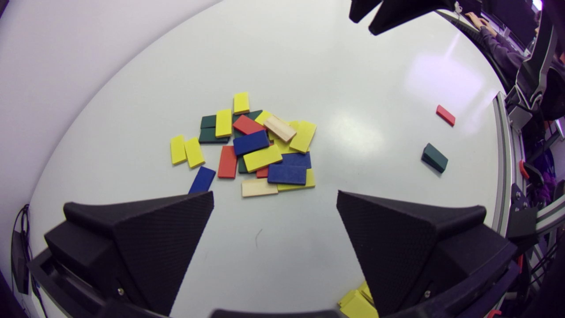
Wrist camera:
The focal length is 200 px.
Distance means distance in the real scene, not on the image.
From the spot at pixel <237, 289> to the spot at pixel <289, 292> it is 0.055 metres.
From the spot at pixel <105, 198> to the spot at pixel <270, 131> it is 0.287 metres.
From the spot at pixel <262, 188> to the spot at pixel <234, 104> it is 0.130 metres.
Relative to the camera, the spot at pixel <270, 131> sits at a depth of 0.248 metres.
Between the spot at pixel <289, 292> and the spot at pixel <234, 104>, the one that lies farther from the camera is the spot at pixel <234, 104>.
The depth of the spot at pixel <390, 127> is 0.249 metres.
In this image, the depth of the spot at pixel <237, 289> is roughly 0.169 metres.
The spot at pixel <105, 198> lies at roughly 0.228 metres from the camera.
